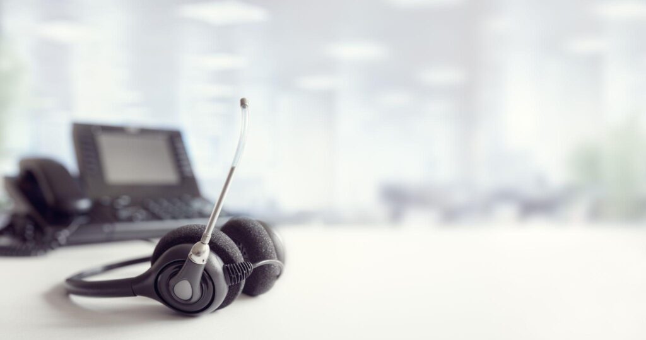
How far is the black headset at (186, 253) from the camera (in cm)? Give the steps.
Opposite edges: (248, 105), (67, 292)
Real size ≈ 21.2 cm
Size in the image = sqrt((248 - 67)^2 + (292 - 105)^2) = 260 px
Focal length ≈ 460 px
Distance from the camera = focal length * real size / size in the image = 460 * 21.2 / 260 = 37.5 cm
